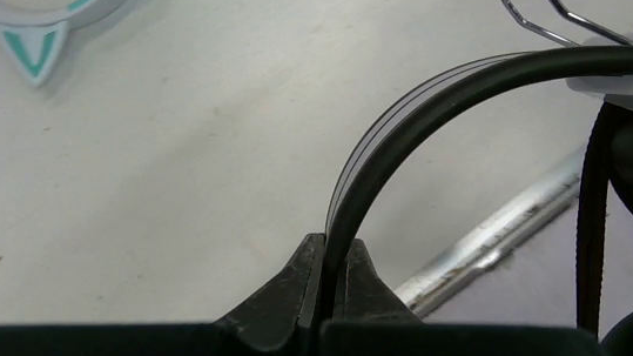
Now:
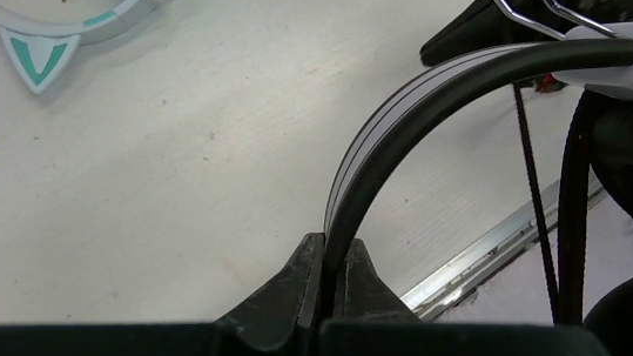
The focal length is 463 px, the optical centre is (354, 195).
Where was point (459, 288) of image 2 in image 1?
[495, 250]
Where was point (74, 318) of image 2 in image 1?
[105, 300]
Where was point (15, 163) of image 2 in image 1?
[31, 156]
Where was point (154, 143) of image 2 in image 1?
[159, 124]
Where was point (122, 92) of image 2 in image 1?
[122, 73]
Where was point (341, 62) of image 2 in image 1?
[348, 15]
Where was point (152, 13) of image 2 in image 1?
out of view
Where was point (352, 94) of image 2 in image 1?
[363, 49]
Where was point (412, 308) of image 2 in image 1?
[442, 275]
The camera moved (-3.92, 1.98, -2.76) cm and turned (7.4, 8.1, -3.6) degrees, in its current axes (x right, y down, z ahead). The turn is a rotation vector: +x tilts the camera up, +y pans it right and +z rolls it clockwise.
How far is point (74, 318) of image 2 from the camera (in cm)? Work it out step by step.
Same point in image 1: (105, 300)
Lens distortion: small
With the camera's turn undone = (105, 300) rotated by (-7.4, -8.1, 3.6) degrees = (-9, 358)
Parallax in x = -9 - 74 = -83 px
Pixels from centre = -9 - 354 = -363 px
Depth = (focal length · move right - pixels from centre · move ahead) / parallax = (463 · (-3.92) - (-363) · (-2.76)) / (-83) = (-1814.96 - 1001.88) / (-83) = -2816.84 / (-83) = 33.9 cm
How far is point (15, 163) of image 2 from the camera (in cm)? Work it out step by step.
Same point in image 1: (31, 156)
Lens distortion: small
With the camera's turn undone = (31, 156) rotated by (-7.4, -8.1, 3.6) degrees = (-74, 190)
Parallax in x = -74 - 15 = -89 px
Pixels from centre = -74 - 354 = -428 px
Depth = (focal length · move right - pixels from centre · move ahead) / parallax = (463 · (-3.92) - (-428) · (-2.76)) / (-89) = (-1814.96 - 1181.28) / (-89) = -2996.24 / (-89) = 33.7 cm
